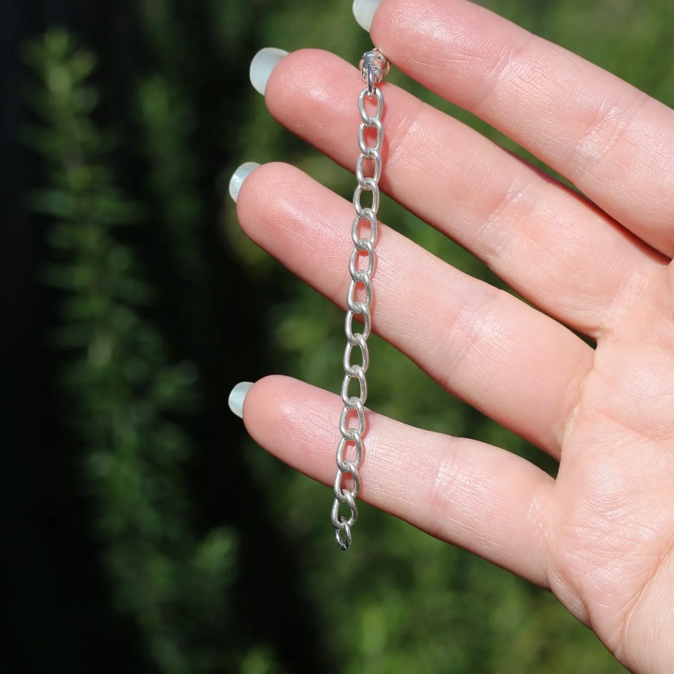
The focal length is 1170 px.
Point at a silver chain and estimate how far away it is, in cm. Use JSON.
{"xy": [358, 307], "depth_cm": 18.1}
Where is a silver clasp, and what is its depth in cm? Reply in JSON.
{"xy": [374, 68], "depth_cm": 18.5}
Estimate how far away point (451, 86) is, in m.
0.18
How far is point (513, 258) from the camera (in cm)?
18.8
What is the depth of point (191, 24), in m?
0.23
